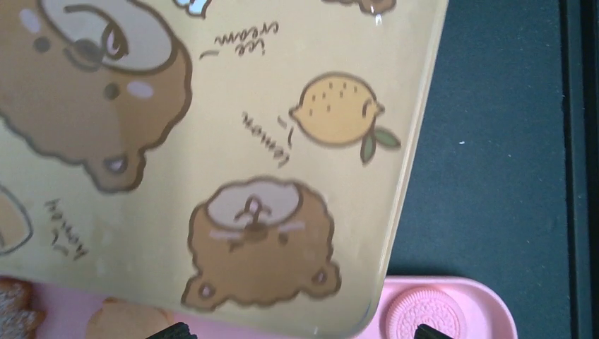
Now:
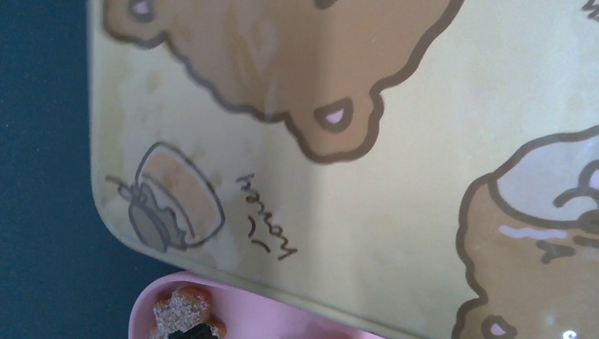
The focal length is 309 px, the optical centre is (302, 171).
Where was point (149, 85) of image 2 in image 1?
out of view
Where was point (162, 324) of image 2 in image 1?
out of view
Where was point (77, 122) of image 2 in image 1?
out of view
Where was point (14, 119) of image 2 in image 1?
out of view
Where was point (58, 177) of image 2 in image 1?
out of view
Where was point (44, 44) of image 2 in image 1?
out of view
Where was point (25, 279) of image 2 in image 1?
out of view
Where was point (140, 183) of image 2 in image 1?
out of view
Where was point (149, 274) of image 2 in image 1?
out of view
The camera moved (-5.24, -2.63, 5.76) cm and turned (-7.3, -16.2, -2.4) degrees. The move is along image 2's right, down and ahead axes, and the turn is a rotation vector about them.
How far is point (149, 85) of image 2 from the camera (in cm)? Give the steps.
Same point in image 1: out of view, so can't triangulate
Depth by eye ~ 7.7 cm
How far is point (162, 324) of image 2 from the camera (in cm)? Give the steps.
Same point in image 1: out of view, so can't triangulate
Depth by eye ~ 14.5 cm
